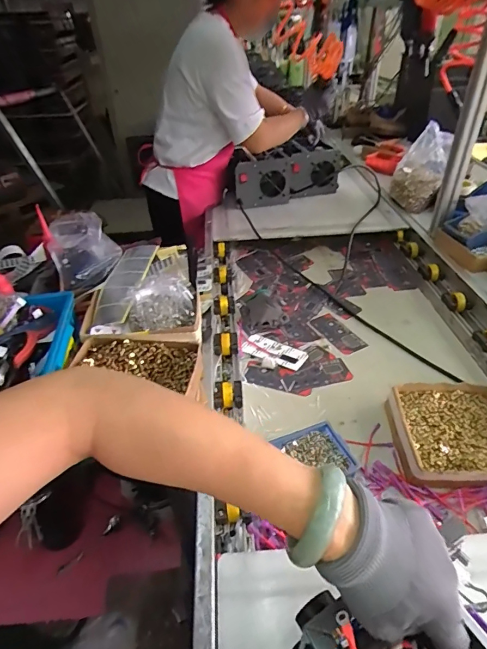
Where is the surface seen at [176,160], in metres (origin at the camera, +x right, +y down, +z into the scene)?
(-0.216, -0.526, 1.291)

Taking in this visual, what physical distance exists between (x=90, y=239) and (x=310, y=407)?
24.98 inches

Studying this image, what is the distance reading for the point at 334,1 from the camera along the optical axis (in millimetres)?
1837

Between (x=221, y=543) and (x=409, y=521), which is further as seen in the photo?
(x=221, y=543)

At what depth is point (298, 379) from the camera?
0.839m

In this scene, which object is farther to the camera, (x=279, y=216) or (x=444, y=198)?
(x=279, y=216)

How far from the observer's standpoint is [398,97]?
1.769 m

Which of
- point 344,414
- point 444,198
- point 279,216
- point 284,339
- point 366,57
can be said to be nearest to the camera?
point 344,414

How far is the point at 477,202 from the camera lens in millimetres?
1027

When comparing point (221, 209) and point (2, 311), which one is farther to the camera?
point (221, 209)

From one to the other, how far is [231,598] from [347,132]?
6.780 feet

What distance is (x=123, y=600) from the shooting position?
3.551 ft

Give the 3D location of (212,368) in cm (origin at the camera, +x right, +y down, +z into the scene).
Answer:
(-6.0, 8.5, 78.0)

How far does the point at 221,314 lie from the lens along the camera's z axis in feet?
3.203

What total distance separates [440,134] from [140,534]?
54.69 inches

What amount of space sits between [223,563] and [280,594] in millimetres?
75

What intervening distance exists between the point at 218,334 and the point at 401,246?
2.188 ft

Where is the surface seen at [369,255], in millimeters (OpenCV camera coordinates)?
(383, -211, 1219)

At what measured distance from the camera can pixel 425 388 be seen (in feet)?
2.472

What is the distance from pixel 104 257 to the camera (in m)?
0.980

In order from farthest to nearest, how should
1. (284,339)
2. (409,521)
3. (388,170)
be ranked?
(388,170), (284,339), (409,521)

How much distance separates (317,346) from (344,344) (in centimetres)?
6.1

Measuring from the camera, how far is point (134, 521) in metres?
0.929
